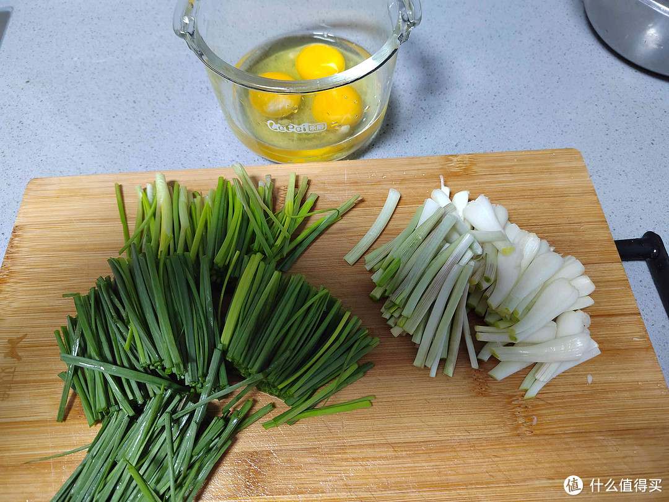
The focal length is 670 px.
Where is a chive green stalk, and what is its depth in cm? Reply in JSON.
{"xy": [375, 227], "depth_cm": 47.0}
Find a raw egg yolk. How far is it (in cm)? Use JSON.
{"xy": [337, 107], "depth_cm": 48.4}
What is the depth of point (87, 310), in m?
0.42
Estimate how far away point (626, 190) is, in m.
0.56
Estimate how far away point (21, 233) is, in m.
0.47
